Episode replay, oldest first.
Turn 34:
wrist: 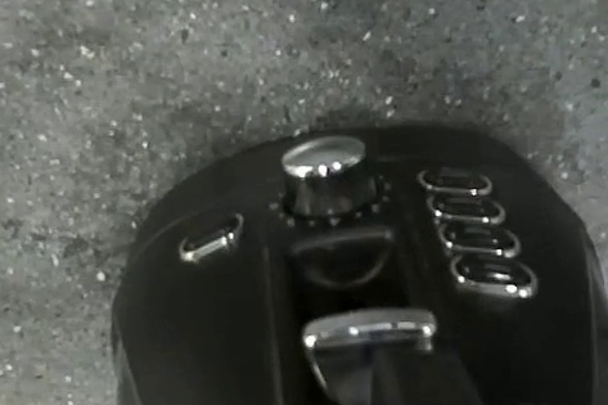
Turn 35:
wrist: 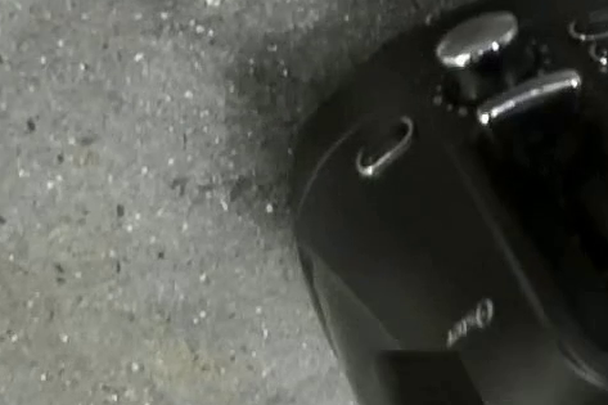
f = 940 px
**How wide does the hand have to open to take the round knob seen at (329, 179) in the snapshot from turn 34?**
About 22 millimeters

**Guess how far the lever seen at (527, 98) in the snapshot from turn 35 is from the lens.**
About 267 millimeters

